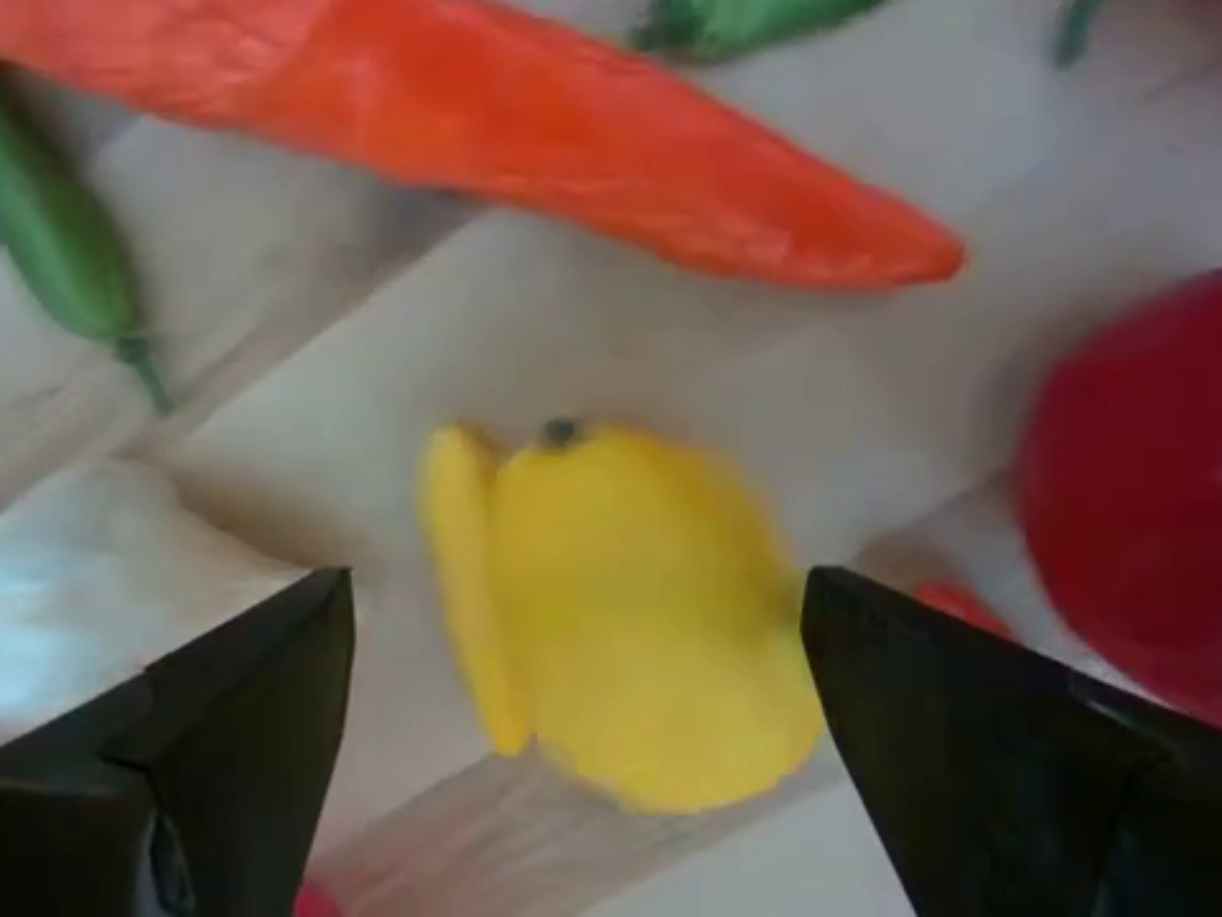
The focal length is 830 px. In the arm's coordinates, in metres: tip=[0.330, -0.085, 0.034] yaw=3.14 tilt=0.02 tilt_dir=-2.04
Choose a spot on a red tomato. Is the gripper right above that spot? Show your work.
Red tomato: at (1185, 510)
Where the gripper would land: (574, 578)
Offset right in the picture: about 0.071 m
Offset up in the picture: about 0.017 m
Picture right, in the arm's axes = (cos(yaw), sin(yaw)) = (cos(3.14), sin(3.14)) = (-1.000, 0.002)
Picture up, in the arm's axes = (-sin(yaw), cos(yaw)) = (-0.002, -1.000)
Move = offset right * picture right + offset up * picture up = 0.071 * (-1.000, 0.002) + 0.017 * (-0.002, -1.000) = (-0.071, -0.017) m
New position = tip + move = (0.330, -0.085) + (-0.071, -0.017) = (0.259, -0.102) m
Distance to move = sqrt((-0.071)^2 + (-0.017)^2) = 0.073 m
Lined up (within 0.02 m)? 0.073 >= 0.02, so no
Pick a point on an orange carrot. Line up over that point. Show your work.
Orange carrot: at (444, 95)
Where the gripper would land: (574, 578)
Offset right in the picture: about -0.017 m
Offset up in the picture: about 0.065 m
Picture right, in the arm's axes = (cos(yaw), sin(yaw)) = (cos(3.14), sin(3.14)) = (-1.000, 0.002)
Picture up, in the arm's axes = (-sin(yaw), cos(yaw)) = (-0.002, -1.000)
Move = offset right * picture right + offset up * picture up = -0.017 * (-1.000, 0.002) + 0.065 * (-0.002, -1.000) = (0.017, -0.065) m
New position = tip + move = (0.330, -0.085) + (0.017, -0.065) = (0.347, -0.150) m
Distance to move = sqrt(0.017^2 + (-0.065)^2) = 0.067 m
Lined up to begin with (within 0.02 m)? 0.067 >= 0.02, so no
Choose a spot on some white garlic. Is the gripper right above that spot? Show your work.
White garlic: at (64, 604)
Where the gripper would land: (574, 578)
Offset right in the picture: about -0.076 m
Offset up in the picture: about -0.005 m
Picture right, in the arm's axes = (cos(yaw), sin(yaw)) = (cos(3.14), sin(3.14)) = (-1.000, 0.002)
Picture up, in the arm's axes = (-sin(yaw), cos(yaw)) = (-0.002, -1.000)
Move = offset right * picture right + offset up * picture up = -0.076 * (-1.000, 0.002) + (-0.005) * (-0.002, -1.000) = (0.076, 0.005) m
New position = tip + move = (0.330, -0.085) + (0.076, 0.005) = (0.406, -0.080) m
Distance to move = sqrt(0.076^2 + 0.005^2) = 0.076 m
Lined up (within 0.02 m)? 0.076 >= 0.02, so no
